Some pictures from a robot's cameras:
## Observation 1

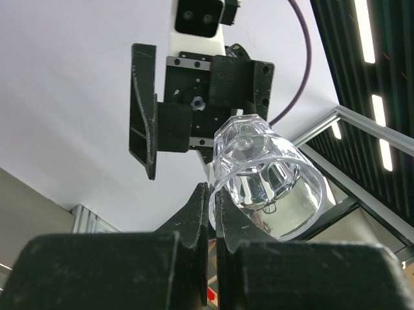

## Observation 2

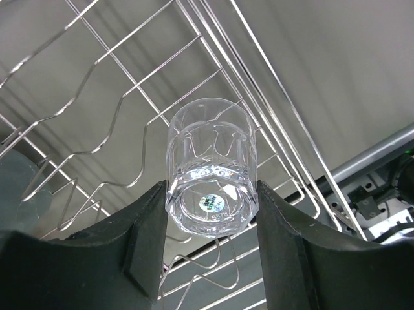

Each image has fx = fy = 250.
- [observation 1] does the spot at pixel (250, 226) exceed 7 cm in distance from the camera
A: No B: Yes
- B: Yes
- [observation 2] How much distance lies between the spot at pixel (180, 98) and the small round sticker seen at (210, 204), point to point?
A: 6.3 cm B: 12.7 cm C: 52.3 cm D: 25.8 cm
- B: 12.7 cm
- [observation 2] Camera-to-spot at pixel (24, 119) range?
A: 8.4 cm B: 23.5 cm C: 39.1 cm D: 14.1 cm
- B: 23.5 cm
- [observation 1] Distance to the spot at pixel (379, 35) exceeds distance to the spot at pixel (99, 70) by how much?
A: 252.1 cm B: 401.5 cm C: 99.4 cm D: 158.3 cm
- D: 158.3 cm
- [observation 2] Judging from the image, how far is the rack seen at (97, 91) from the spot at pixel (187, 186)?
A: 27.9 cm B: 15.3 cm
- B: 15.3 cm
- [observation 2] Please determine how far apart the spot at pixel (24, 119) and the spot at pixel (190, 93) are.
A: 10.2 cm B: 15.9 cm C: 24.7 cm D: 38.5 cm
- B: 15.9 cm
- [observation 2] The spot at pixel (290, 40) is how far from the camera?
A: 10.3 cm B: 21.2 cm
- B: 21.2 cm
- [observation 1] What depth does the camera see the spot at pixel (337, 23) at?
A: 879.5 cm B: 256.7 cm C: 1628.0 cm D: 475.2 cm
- B: 256.7 cm
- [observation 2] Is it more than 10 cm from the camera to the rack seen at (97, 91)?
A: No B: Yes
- B: Yes
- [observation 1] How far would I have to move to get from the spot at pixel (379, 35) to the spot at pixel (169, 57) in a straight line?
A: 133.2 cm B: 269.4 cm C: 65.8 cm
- B: 269.4 cm
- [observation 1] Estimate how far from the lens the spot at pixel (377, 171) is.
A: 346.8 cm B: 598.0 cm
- A: 346.8 cm
